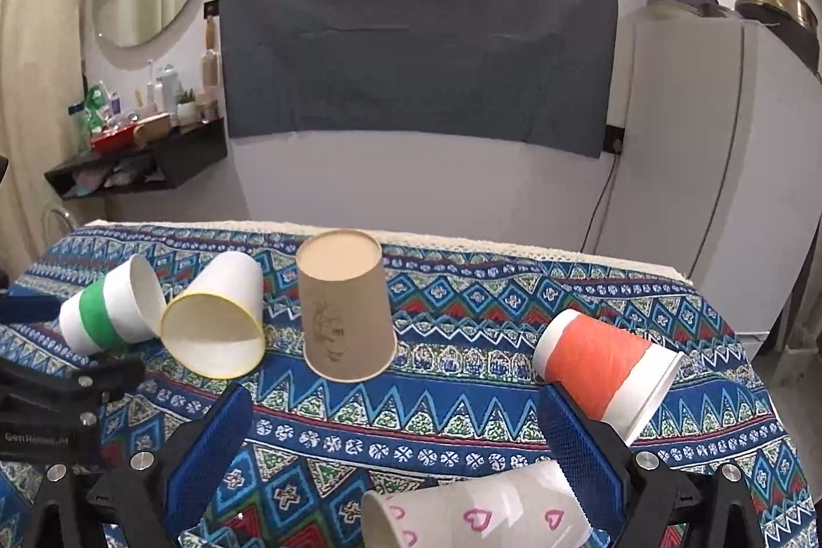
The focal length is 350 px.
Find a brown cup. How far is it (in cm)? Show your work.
Location: (351, 341)
Opposite edges: (340, 229), (353, 382)
Apparent size = √((353 - 340)² + (382 - 229)²) = 154 px
Physical size ≈ 10.3 cm
Distance from the camera = focal length · physical size / apparent size = 350 · 10.3 / 154 = 23.4 cm
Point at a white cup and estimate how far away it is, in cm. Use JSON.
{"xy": [213, 325], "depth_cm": 22.3}
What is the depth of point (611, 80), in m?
0.751
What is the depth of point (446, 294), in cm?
32.4
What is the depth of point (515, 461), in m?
0.187
